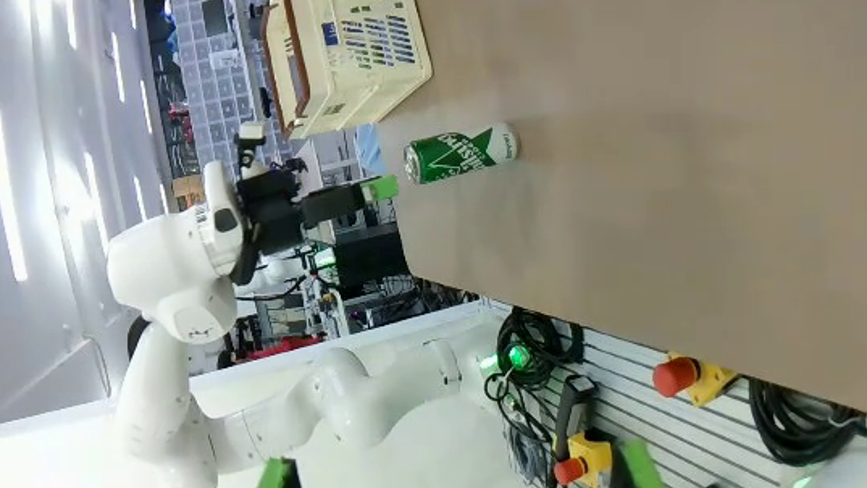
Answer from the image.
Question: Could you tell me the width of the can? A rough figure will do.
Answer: 0.05 m.

